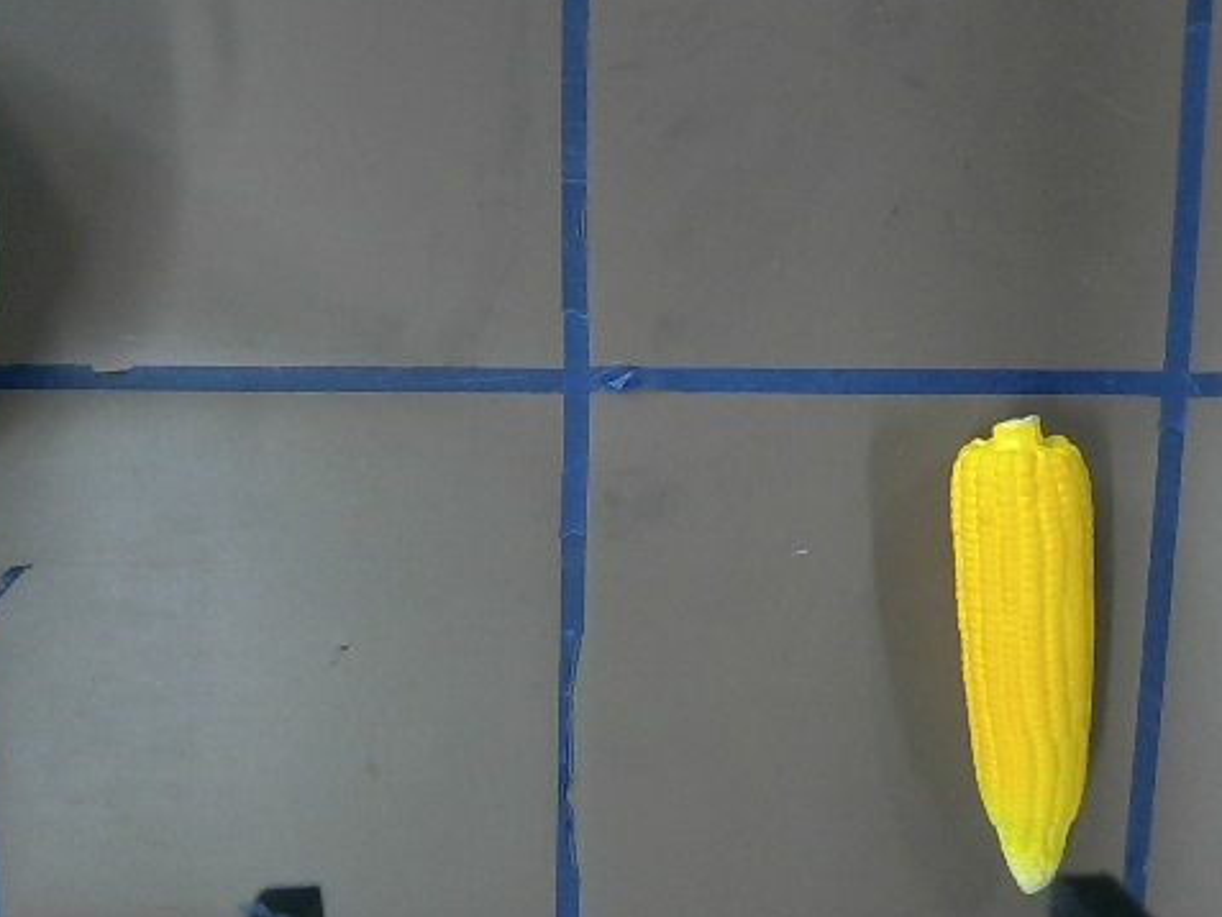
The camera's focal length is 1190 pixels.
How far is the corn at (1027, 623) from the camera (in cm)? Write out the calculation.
Physical span ~ 18.3 cm
Endpoints: (1016, 422), (1042, 887)
Span in pixels = sqrt((1042 - 1016)**2 + (887 - 422)**2) = 466 px
Depth = focal length * physical span / span in pixels = 1190 * 18.3 / 466 = 46.7 cm
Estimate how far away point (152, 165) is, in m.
0.452
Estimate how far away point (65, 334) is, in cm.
46.0
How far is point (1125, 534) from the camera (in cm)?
47.2
